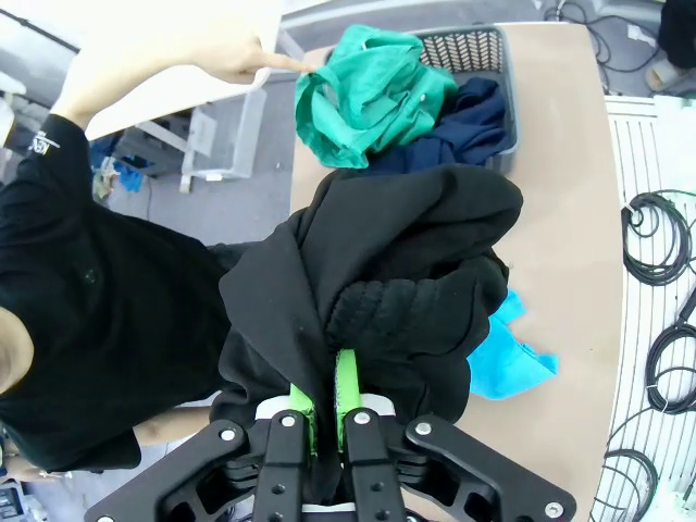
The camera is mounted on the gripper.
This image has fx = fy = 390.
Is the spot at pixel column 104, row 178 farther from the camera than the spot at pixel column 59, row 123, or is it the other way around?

spot at pixel column 104, row 178

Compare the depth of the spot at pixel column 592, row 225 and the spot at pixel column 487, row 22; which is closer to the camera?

spot at pixel column 592, row 225

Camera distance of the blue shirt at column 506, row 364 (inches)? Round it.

22

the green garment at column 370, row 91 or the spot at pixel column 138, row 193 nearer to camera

green garment at column 370, row 91

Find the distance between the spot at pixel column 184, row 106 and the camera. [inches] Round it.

36

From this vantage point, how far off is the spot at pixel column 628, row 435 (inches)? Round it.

23

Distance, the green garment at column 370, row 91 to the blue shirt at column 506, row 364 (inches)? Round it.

17

